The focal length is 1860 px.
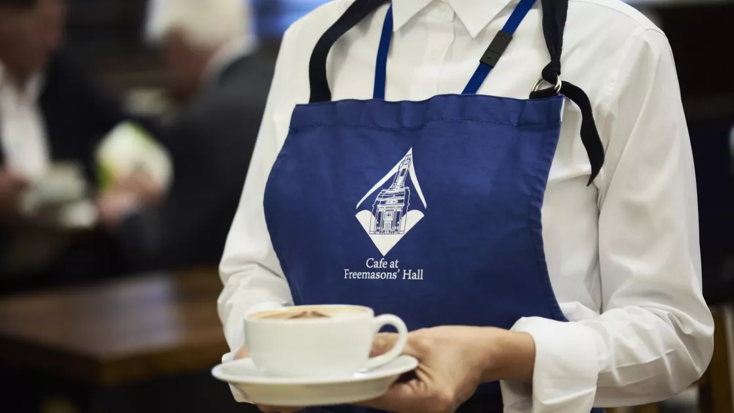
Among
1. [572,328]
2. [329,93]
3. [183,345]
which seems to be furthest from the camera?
[183,345]

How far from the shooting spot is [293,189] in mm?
2307

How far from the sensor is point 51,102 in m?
7.40

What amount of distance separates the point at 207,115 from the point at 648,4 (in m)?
1.65

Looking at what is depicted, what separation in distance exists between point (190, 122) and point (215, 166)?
0.67 feet

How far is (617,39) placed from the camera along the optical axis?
2152mm

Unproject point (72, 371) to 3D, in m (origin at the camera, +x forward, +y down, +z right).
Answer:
(4.12, 0.36, -0.65)

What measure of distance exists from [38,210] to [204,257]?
0.60 meters

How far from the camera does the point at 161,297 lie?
17.6 feet

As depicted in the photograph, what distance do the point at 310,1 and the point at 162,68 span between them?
981 millimetres

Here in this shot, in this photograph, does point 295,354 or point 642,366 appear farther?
point 642,366

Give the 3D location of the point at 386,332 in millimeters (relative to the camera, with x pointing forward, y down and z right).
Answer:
(2047, 138, 21)

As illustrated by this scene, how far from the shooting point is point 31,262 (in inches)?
275

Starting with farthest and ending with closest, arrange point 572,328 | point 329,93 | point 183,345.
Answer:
point 183,345, point 329,93, point 572,328

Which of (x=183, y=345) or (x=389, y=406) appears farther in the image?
(x=183, y=345)

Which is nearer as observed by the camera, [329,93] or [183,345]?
[329,93]

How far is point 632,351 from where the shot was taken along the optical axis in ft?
6.69

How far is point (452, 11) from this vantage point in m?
2.35

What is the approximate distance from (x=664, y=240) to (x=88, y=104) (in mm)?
5733

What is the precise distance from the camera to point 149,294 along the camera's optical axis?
5.55 metres

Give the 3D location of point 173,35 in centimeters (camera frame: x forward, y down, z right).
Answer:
(751, -69, -78)

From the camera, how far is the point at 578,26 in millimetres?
2203

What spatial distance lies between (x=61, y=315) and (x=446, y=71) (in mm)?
2932
